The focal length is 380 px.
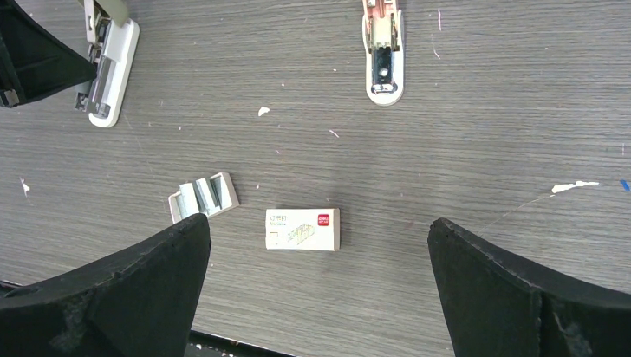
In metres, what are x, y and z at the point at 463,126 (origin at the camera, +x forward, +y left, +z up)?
(0.263, -0.105, 0.037)

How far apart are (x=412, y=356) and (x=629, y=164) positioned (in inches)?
7.53

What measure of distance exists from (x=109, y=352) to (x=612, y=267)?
27.5 cm

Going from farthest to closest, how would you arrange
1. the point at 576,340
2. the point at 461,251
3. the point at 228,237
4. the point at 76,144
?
the point at 76,144, the point at 228,237, the point at 461,251, the point at 576,340

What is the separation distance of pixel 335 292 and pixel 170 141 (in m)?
0.198

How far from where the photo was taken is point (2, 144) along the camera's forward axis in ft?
1.348

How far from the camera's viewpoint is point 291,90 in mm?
307

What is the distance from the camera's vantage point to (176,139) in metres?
0.339

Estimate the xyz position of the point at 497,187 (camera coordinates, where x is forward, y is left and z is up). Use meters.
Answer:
(0.253, -0.125, -0.006)

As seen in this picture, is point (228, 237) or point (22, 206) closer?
point (228, 237)

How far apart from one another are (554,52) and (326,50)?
0.533 ft

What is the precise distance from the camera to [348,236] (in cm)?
28.3

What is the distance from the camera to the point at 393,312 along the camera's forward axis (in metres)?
0.269

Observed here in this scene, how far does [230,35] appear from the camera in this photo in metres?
0.329

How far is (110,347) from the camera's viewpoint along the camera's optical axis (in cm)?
8.2

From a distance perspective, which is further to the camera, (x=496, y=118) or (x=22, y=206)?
(x=22, y=206)

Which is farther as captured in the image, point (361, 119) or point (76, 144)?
point (76, 144)

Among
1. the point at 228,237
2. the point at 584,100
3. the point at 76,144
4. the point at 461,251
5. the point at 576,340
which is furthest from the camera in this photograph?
the point at 76,144

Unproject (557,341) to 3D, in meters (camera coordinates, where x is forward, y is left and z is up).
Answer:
(0.066, -0.044, -0.030)

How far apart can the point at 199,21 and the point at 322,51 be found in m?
0.124

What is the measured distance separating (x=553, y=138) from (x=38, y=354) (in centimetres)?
27.9

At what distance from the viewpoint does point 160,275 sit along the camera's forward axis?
0.106 metres

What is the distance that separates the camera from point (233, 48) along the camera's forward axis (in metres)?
0.327
